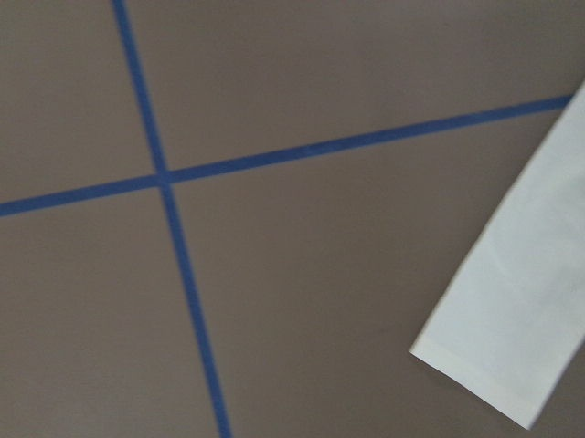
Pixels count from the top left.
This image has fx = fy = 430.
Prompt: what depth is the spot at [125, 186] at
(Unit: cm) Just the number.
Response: 34.2

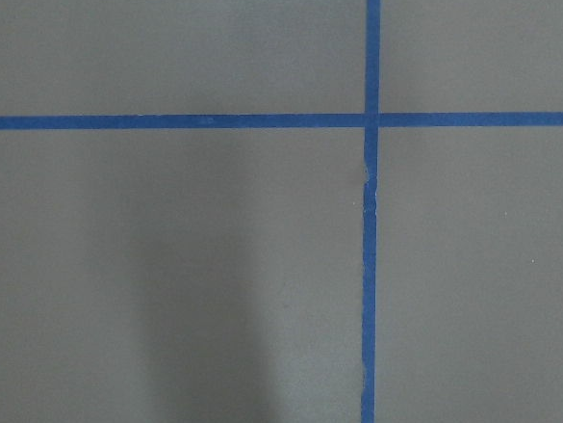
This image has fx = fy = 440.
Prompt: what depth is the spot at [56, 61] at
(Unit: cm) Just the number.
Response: 33.1

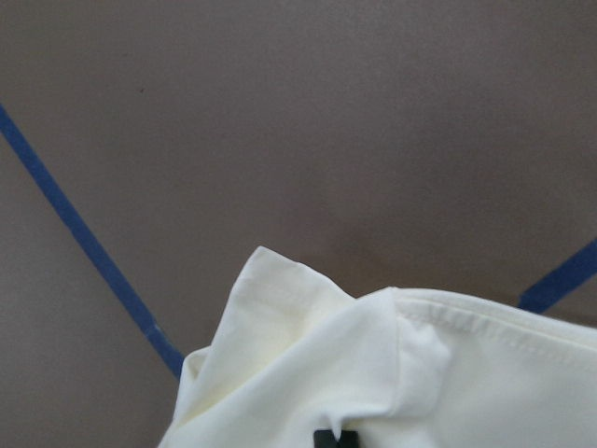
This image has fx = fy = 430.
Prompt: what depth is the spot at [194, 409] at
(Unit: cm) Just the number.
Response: 17.7

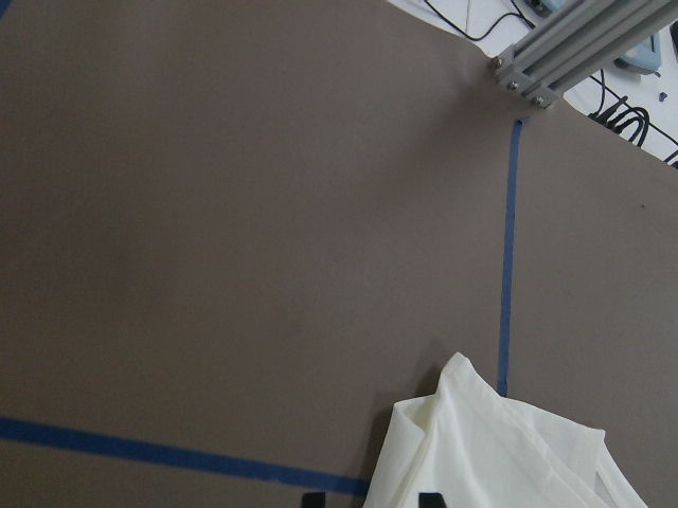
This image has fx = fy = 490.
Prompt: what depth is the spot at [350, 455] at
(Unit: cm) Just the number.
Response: 30.7

